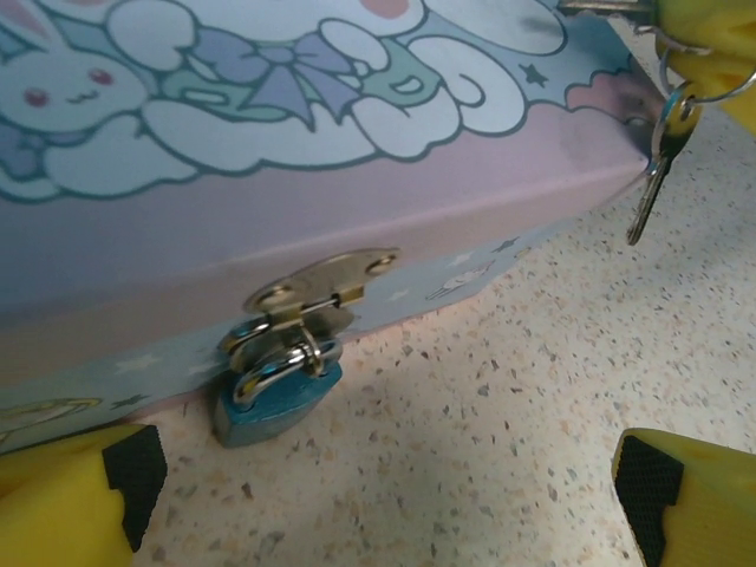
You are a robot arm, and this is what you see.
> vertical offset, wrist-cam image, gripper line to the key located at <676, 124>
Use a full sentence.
The gripper's vertical error to the key located at <676, 124>, expressed in its own frame, is 2.4 inches up.
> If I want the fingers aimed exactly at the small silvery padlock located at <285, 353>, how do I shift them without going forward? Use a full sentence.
You point straight at the small silvery padlock located at <285, 353> after moving 0.7 inches to the left and 0.9 inches up.
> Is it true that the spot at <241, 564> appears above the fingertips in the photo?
No.
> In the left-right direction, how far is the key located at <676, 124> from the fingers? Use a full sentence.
The lateral offset of the key located at <676, 124> from the gripper fingertips is 2.1 inches to the right.
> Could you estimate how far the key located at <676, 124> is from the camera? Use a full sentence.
The range from the camera to the key located at <676, 124> is 3.3 inches.
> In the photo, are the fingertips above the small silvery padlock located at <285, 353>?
No.
